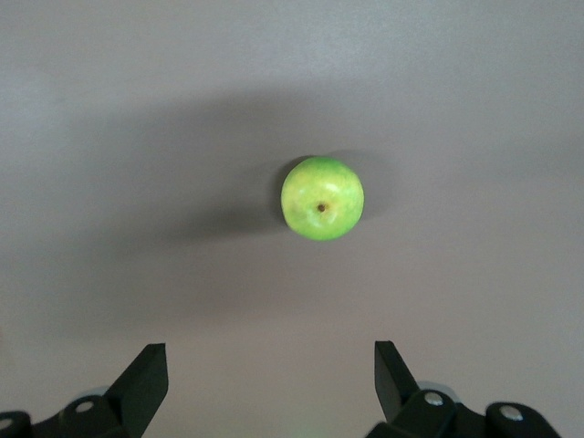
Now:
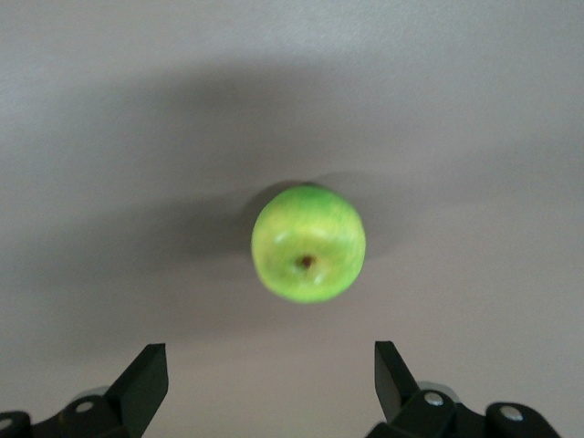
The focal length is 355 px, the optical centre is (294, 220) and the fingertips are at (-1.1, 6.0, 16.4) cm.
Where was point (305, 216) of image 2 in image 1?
[321, 174]
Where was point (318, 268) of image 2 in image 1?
[330, 212]
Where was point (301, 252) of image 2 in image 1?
[318, 199]
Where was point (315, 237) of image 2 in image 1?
[328, 189]
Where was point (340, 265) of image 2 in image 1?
[346, 210]
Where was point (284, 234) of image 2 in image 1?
[306, 186]
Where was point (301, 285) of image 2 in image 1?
[317, 225]
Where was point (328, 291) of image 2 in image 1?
[337, 230]
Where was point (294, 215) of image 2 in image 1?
[313, 173]
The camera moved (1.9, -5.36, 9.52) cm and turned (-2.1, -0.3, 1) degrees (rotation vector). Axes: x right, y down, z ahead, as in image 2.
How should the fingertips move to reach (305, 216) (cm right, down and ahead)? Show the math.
Match in image 1: (321, 174)
Lens distortion: small
Corrected for the turn = (321, 174) rotated by (2.1, 0.3, -1) degrees = (322, 160)
Disparity in y = 160 - 216 = -56 px
Pixels from centre = 160 - 220 = -60 px
Depth = (focal length · move down - pixels from centre · move ahead) / disparity = (355 · (-5.36) - (-60) · 9.52) / (-56) = (-1902.8 - (-571.2)) / (-56) = -1331.6 / (-56) = 23.8 cm
Right of the camera = (x - centre x) · depth / focal length = (305 - 294) · 23.8 / 355 = 0.7 cm
Down from the camera = (y - centre y) · depth / focal length = (216 - 220) · 23.8 / 355 = -0.3 cm
Offset = (right, down, depth) - fingertips = (0.7, -0.3, 23.8) - (-1.1, 6.0, 16.4) = (1.8, -6.3, 7.4) cm
Is that point where the fingertips would close? no
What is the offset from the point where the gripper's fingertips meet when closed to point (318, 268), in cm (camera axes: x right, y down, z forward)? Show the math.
Match in image 1: (330, 212)
Lens distortion: small
Corrected for the turn = (330, 212) rotated by (2.1, 0.3, -1) degrees = (332, 198)
Disparity in y = 198 - 268 = -70 px
Pixels from centre = 198 - 220 = -22 px
Depth = (focal length · move down - pixels from centre · move ahead) / disparity = (355 · (-5.36) - (-22) · 9.52) / (-70) = (-1902.8 - (-209.44)) / (-70) = -1693.36 / (-70) = 24.2 cm
Right of the camera = (x - centre x) · depth / focal length = (318 - 294) · 24.2 / 355 = 1.6 cm
Down from the camera = (y - centre y) · depth / focal length = (268 - 220) · 24.2 / 355 = 3.3 cm
Offset = (right, down, depth) - fingertips = (1.6, 3.3, 24.2) - (-1.1, 6.0, 16.4) = (2.7, -2.7, 7.8) cm
Is that point where the fingertips would close? no
